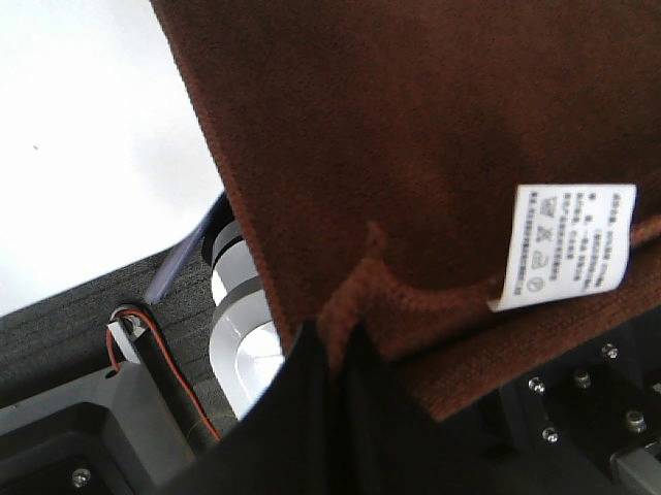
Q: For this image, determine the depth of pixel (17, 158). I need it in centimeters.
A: Approximately 26.1 centimeters.
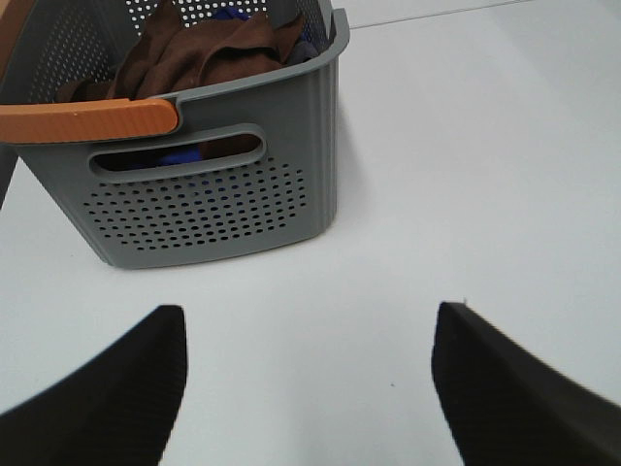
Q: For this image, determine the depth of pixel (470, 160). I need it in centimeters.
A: Approximately 51.0 centimeters.
